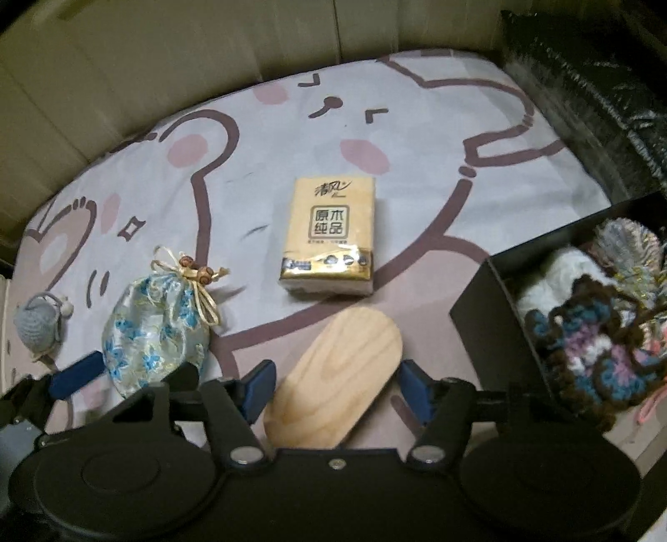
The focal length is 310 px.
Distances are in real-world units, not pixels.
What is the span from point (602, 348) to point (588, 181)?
0.665 ft

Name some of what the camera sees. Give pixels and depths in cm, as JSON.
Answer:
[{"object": "black box", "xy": [492, 329], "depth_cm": 13.1}, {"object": "tissue pack", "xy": [329, 238], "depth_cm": 17.7}]

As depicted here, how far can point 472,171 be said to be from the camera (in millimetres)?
218

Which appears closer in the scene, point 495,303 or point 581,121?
point 495,303

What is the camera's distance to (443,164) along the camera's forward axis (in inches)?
8.75

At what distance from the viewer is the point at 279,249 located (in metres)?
0.207

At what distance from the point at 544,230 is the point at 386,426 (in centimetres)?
18.0

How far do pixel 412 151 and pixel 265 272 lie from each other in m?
0.151

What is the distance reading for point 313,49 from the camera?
0.864ft

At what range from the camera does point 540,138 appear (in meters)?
0.228

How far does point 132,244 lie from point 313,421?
0.715ft

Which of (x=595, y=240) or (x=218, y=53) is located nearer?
(x=595, y=240)

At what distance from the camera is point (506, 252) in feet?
0.397

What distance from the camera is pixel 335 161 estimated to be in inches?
9.14

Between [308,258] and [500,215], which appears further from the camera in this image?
[500,215]

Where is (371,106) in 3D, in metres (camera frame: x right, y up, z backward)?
(0.029, 0.169, -0.251)

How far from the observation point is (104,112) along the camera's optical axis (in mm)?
237

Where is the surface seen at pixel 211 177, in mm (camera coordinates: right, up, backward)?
(-111, 97, -240)
